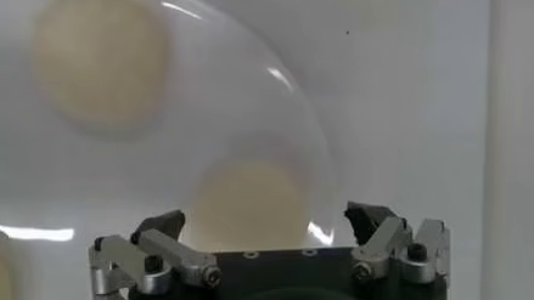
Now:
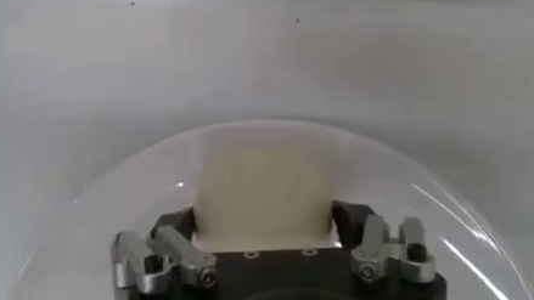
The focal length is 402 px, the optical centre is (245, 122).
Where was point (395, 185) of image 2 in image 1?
[224, 44]
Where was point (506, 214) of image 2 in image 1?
[310, 78]
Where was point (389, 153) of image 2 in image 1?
[219, 16]
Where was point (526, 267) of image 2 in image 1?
[323, 118]
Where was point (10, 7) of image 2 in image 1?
out of view
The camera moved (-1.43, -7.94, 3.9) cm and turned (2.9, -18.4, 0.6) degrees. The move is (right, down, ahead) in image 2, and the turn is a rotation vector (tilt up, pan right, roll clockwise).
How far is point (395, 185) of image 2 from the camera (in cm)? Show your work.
Match in image 1: (224, 44)
Lens distortion: small
With the camera's turn undone = (224, 44) rotated by (-2.9, 18.4, -0.6) degrees = (355, 62)
Shift in y = 62 - 185 = -123 px
Pixels from centre = 62 - 122 = -60 px
Depth = (focal length × move down - pixels from centre × move ahead) / shift = (402 × (-7.94) - (-60) × 3.9) / (-123) = (-3191.88 - (-234)) / (-123) = -2957.88 / (-123) = 24.0 cm
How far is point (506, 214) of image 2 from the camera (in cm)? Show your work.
Match in image 1: (310, 78)
Lens distortion: small
With the camera's turn undone = (310, 78) rotated by (-2.9, 18.4, -0.6) degrees = (454, 93)
Shift in y = 93 - 214 = -121 px
Pixels from centre = 93 - 122 = -29 px
Depth = (focal length × move down - pixels from centre × move ahead) / shift = (402 × (-7.94) - (-29) × 3.9) / (-121) = (-3191.88 - (-113.1)) / (-121) = -3078.78 / (-121) = 25.4 cm
